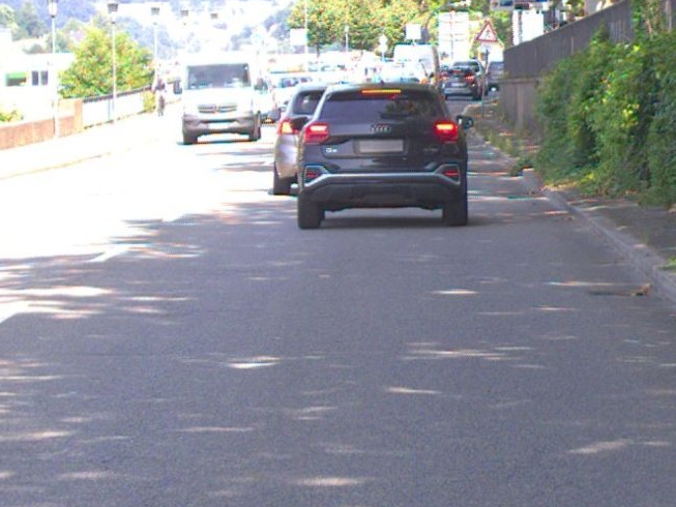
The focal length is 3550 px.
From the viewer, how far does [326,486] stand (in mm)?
13260

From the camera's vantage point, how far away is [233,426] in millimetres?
15675

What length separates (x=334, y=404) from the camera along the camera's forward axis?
1680 centimetres

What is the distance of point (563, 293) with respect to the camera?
2590 centimetres

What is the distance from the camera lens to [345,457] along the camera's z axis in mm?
14303

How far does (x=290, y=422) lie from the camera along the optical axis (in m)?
15.8

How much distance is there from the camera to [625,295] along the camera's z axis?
25381mm
